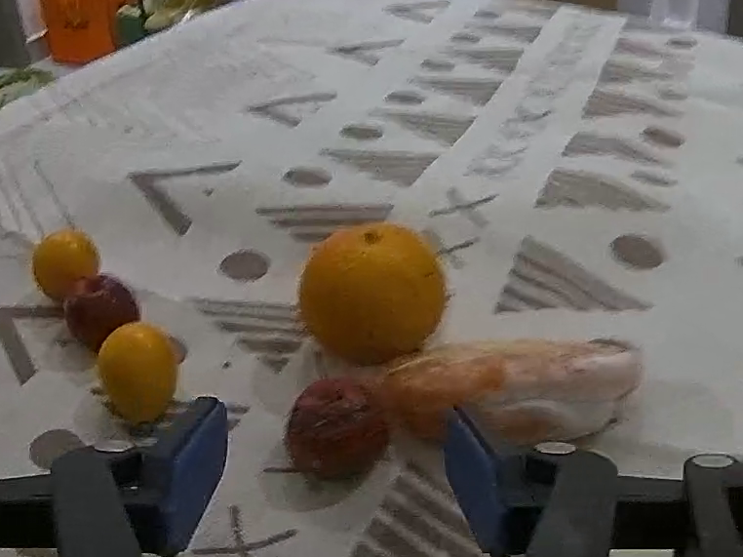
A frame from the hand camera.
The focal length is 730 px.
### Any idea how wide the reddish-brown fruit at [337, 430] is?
around 2.5 cm

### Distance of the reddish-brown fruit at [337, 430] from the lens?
around 17.1 cm

